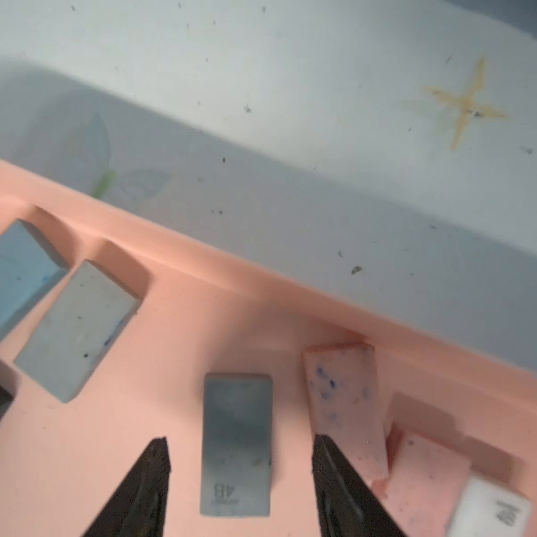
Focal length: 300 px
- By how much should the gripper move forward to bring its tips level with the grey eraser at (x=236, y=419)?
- 0.015m from the fingertips.
